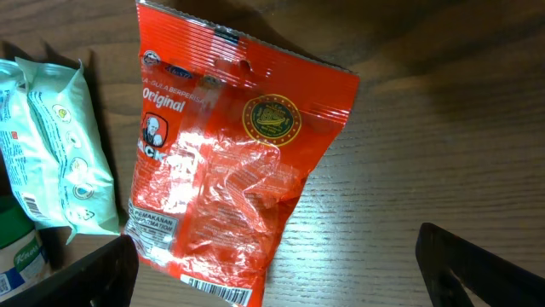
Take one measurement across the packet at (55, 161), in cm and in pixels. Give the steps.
Actual size: about 12.3 cm
Edges: (28, 62), (75, 234)
Apparent size = sqrt((75 - 28)^2 + (234 - 62)^2) = 178 px
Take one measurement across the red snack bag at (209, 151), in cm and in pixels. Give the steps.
Actual size: about 13.9 cm
Edges: (165, 272), (251, 38)
Apparent size = sqrt((251 - 165)^2 + (272 - 38)^2) = 249 px
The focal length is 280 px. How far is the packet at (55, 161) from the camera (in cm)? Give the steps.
Distance = focal length * actual size / apparent size = 280 * 12.3 / 178 = 19.3 cm
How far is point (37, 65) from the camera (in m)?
0.178
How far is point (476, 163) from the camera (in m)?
0.139
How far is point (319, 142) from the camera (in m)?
0.137
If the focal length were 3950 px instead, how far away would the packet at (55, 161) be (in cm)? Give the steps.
Distance = focal length * actual size / apparent size = 3950 * 12.3 / 178 = 272.9 cm
